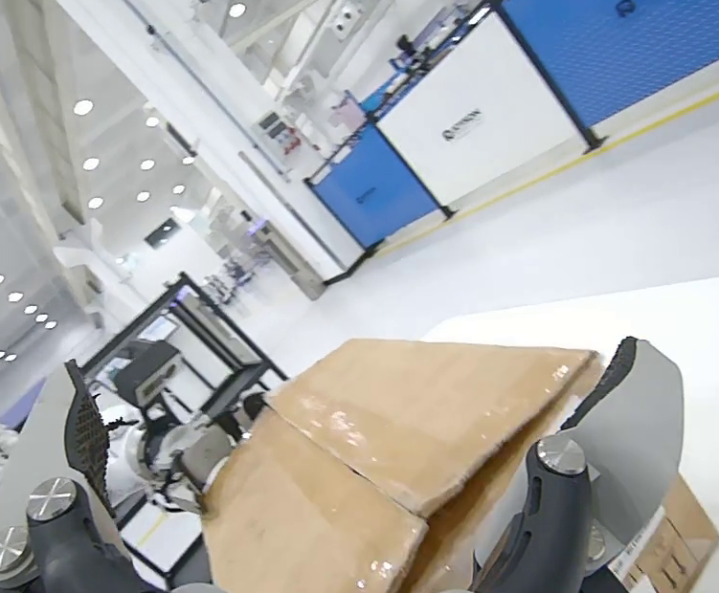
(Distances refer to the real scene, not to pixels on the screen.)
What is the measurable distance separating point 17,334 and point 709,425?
23.103 feet

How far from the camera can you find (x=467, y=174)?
12.622ft

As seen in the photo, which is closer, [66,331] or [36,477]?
[36,477]

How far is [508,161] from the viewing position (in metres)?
3.543

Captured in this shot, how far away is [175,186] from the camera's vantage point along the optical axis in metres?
6.096

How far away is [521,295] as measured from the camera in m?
2.102

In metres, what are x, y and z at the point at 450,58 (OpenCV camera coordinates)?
(0.615, -1.646, 3.277)

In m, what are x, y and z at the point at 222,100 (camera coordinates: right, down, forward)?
(-1.277, -1.760, 4.247)

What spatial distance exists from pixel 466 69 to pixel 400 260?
1.599 meters

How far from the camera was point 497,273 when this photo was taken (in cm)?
249.7

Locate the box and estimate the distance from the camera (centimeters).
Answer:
(372, 452), 29.8 centimeters

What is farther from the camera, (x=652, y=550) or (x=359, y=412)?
(x=359, y=412)

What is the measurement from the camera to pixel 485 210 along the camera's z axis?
352.7 centimetres

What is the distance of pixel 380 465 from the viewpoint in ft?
0.924

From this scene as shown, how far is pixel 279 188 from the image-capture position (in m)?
4.571

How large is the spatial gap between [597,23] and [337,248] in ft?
9.770

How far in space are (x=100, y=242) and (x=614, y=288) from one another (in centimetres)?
581.3

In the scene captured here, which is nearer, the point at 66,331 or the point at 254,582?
the point at 254,582
